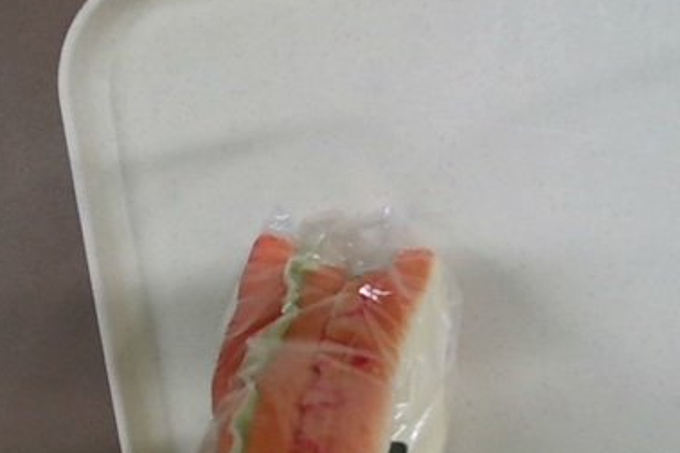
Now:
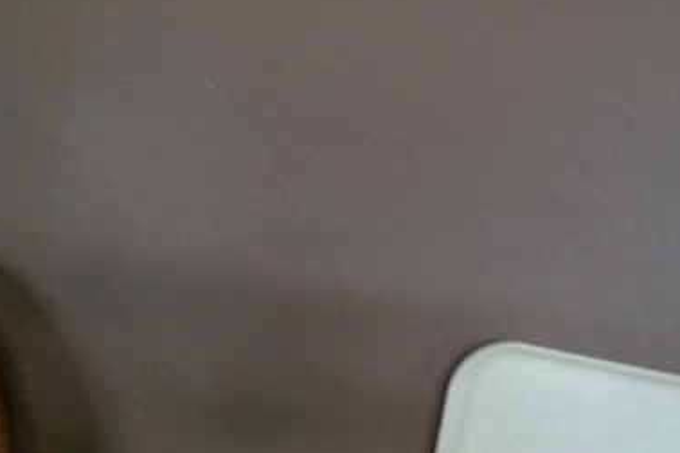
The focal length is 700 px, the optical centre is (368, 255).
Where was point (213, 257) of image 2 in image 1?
out of view
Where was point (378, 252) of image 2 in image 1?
out of view
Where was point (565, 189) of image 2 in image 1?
out of view
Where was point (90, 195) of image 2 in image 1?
out of view
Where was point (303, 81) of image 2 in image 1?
out of view
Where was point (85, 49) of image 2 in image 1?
out of view
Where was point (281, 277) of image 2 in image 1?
out of view
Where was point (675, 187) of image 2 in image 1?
out of view
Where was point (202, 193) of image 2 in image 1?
out of view
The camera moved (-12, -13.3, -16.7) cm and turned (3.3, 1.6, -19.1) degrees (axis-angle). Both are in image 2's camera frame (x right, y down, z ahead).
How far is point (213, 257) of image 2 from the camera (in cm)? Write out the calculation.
Same point in image 1: out of view, so can't triangulate
Depth by eye ≈ 40.4 cm
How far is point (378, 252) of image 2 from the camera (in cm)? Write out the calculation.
Same point in image 1: out of view, so can't triangulate
Depth by eye ≈ 39.0 cm
